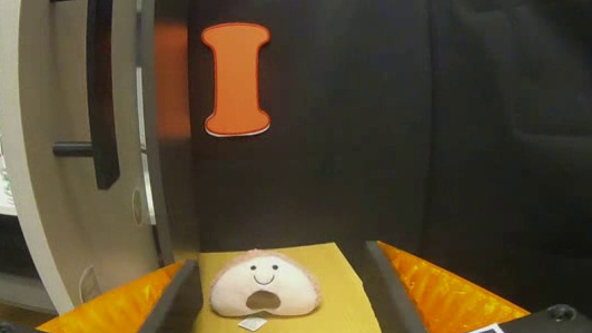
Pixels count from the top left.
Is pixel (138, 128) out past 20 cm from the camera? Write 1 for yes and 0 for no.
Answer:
1
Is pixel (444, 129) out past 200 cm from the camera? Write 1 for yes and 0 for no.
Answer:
0
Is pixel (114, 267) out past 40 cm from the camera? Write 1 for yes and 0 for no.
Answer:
0
